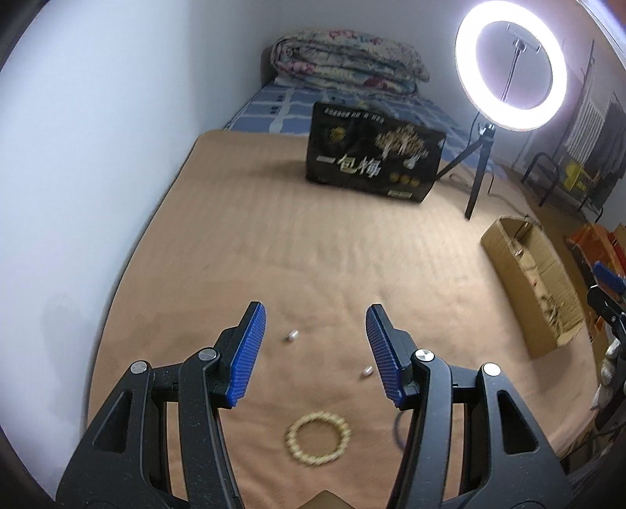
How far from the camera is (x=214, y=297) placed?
10.39 inches

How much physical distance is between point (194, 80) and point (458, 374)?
58.3 centimetres

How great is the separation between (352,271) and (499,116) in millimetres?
405

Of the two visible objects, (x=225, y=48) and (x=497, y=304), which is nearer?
(x=497, y=304)

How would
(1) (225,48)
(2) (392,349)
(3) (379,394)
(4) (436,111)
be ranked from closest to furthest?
(2) (392,349)
(3) (379,394)
(1) (225,48)
(4) (436,111)

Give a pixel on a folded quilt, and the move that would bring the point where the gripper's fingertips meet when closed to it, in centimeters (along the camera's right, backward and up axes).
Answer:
(344,61), offset (13.8, -69.9, 85.7)

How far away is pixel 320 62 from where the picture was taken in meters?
0.834

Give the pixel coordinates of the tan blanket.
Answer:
(313, 255)

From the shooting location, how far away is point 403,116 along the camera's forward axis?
33.14 inches

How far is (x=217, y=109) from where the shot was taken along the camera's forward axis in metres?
0.535

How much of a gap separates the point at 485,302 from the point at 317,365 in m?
0.274

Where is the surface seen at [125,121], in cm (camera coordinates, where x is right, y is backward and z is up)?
(-25.9, -22.1, 17.3)

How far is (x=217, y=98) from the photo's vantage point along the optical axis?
1.684 feet

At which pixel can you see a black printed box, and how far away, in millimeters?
[374, 151], 377 millimeters

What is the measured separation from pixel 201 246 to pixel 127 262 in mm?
129

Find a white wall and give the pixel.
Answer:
(98,137)

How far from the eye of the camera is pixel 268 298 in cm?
27.3

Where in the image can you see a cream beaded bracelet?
(318, 437)

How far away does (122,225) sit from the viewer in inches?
10.43

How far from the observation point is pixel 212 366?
0.070 meters

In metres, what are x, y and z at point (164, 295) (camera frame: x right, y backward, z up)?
(-0.184, -0.252, -0.059)

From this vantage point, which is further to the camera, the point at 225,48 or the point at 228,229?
the point at 225,48
